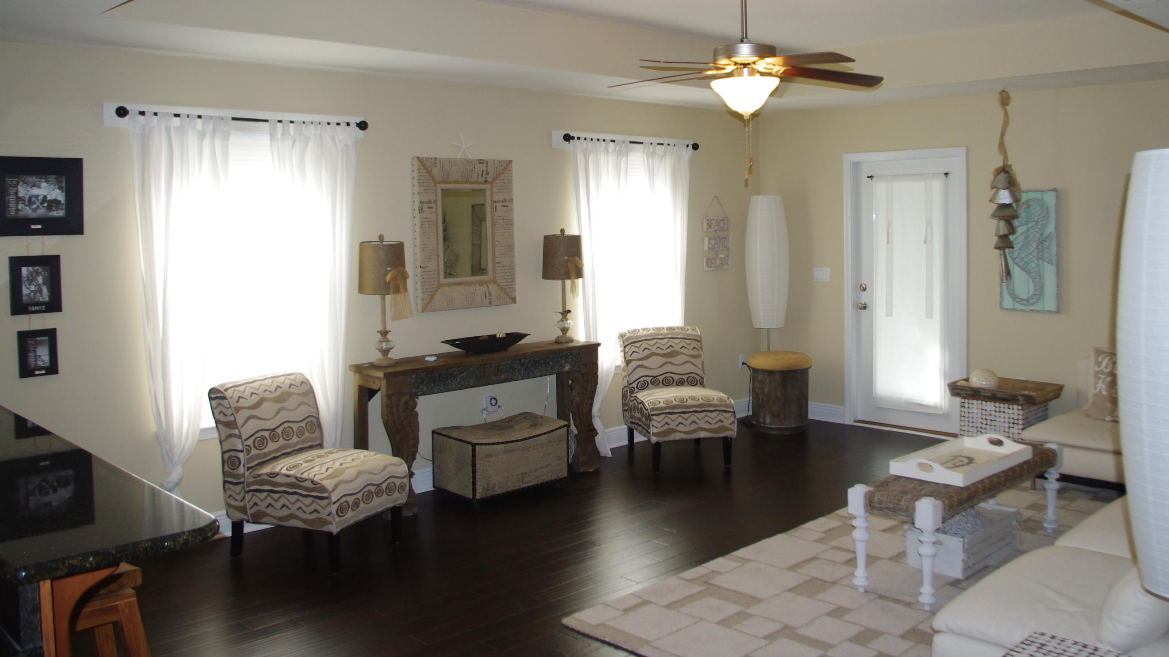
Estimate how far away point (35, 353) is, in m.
4.443
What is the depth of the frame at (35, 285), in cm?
446.1
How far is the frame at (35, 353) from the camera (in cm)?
445.4
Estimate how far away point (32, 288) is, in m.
4.450
